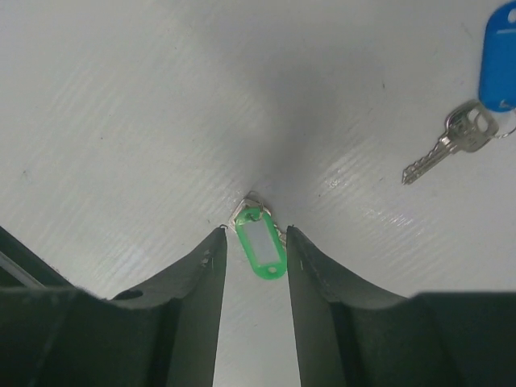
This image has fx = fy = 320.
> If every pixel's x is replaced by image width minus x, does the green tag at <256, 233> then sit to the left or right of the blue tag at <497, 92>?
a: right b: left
a
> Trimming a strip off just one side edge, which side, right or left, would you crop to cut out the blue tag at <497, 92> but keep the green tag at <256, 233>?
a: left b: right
b
